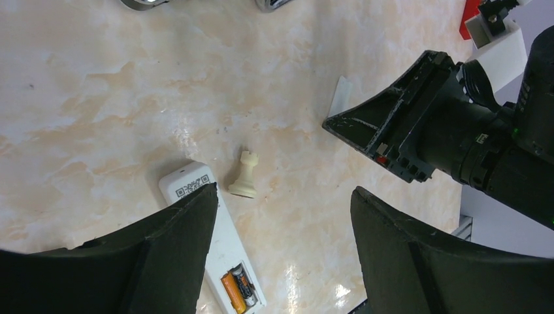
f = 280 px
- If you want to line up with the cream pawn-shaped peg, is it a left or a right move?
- Left.
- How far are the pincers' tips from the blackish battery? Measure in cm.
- 12.1 centimeters.
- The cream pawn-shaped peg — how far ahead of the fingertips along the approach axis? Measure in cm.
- 5.6 centimeters.
